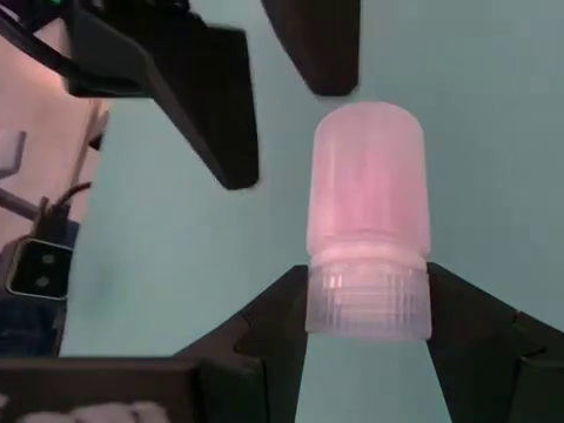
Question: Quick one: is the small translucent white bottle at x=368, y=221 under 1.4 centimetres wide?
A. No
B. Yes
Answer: A

